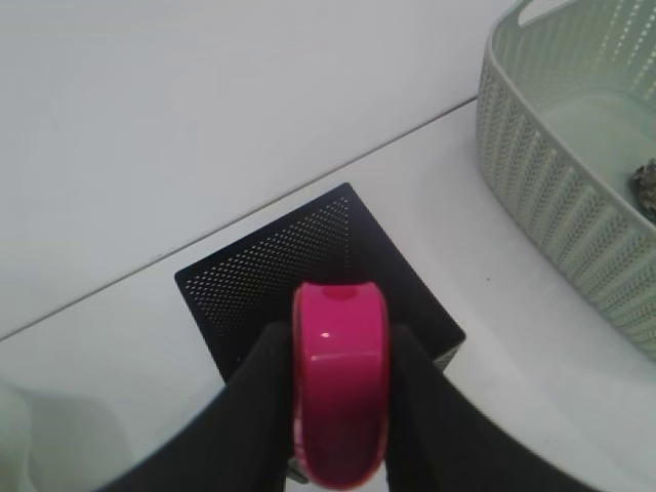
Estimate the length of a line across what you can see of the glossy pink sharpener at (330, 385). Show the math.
Physical size ≈ 2.0 cm
Edge pixels: (293, 385), (389, 387)
Size in pixels = √((389 - 293)² + (387 - 385)²) = 96 px
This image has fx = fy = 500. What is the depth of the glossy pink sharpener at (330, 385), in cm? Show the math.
Depth = focal length · physical size / size in pixels = 500 · 2.0 / 96 = 10.4 cm
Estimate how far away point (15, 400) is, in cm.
20.9
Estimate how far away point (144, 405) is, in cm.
25.6
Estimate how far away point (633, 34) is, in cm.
30.8
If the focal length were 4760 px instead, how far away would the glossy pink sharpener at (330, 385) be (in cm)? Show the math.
Depth = focal length · physical size / size in pixels = 4760 · 2.0 / 96 = 99.2 cm
